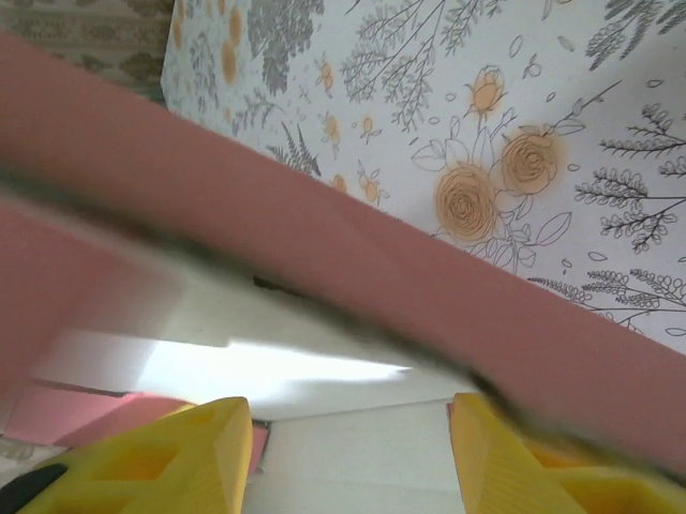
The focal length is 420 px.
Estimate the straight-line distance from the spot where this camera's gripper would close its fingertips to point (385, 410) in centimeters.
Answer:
7.3

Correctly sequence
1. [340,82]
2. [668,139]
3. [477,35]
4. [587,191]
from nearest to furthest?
[668,139] < [587,191] < [477,35] < [340,82]

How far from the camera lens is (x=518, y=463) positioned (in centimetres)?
6.2

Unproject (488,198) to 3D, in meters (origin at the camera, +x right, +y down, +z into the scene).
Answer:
(0.069, -0.028, 0.204)

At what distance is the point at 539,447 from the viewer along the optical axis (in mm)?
72

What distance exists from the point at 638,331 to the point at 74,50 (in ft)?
2.364

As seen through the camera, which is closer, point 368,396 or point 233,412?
point 233,412

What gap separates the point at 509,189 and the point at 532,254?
0.032 m

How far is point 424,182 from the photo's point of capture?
9.29 inches

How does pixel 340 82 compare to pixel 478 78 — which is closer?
pixel 478 78

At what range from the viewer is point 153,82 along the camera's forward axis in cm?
69.8

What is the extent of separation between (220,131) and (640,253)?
1.485 ft

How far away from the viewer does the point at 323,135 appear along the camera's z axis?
1.024 feet

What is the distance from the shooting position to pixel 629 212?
6.03 inches

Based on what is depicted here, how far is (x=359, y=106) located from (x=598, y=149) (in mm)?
153

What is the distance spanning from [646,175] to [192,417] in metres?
0.162

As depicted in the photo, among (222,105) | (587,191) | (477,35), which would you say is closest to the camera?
(587,191)

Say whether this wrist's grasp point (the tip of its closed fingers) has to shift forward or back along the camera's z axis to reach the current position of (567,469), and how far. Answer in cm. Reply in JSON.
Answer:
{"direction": "back", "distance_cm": 3.3}

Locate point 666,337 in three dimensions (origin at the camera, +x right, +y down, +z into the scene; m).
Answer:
(0.118, 0.030, 0.152)

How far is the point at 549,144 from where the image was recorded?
0.566 feet

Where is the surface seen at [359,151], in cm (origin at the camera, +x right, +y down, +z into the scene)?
(0.9, -7.0, 28.0)

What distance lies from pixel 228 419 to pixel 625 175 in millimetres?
156

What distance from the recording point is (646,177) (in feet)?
0.479

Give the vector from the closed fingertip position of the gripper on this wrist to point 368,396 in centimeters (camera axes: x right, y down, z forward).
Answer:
(0.7, 1.6, 5.9)

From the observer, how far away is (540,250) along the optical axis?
186 mm

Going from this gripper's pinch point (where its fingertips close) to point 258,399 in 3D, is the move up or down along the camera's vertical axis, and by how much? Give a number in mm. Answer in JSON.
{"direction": "down", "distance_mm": 31}
